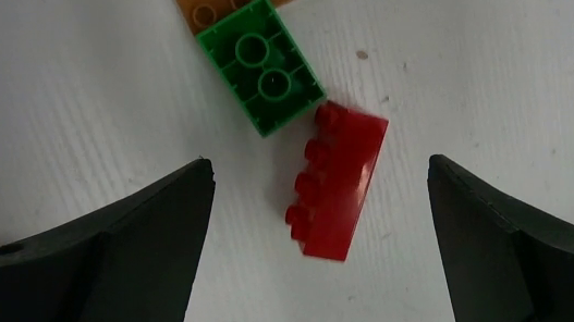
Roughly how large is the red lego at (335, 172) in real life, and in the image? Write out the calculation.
Physical size: about 6.2 cm
Edge pixels: (310, 254), (354, 111)
Size in the image = sqrt((354 - 310)^2 + (254 - 111)^2) = 150 px
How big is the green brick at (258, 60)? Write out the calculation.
Physical size: about 4.7 cm
Edge pixels: (230, 15), (294, 118)
Size in the image = sqrt((294 - 230)^2 + (118 - 15)^2) = 121 px
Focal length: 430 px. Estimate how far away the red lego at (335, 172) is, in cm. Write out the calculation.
Distance from the camera = focal length * physical size / size in the image = 430 * 6.2 / 150 = 17.8 cm
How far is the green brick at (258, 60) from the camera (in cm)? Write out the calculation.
Distance from the camera = focal length * physical size / size in the image = 430 * 4.7 / 121 = 16.7 cm
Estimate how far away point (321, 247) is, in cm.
17.9
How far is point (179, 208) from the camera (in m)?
0.117
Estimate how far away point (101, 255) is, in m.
0.079
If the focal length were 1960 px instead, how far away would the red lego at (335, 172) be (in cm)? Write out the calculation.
Distance from the camera = focal length * physical size / size in the image = 1960 * 6.2 / 150 = 81.0 cm
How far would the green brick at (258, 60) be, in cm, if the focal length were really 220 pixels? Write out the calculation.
Distance from the camera = focal length * physical size / size in the image = 220 * 4.7 / 121 = 8.5 cm
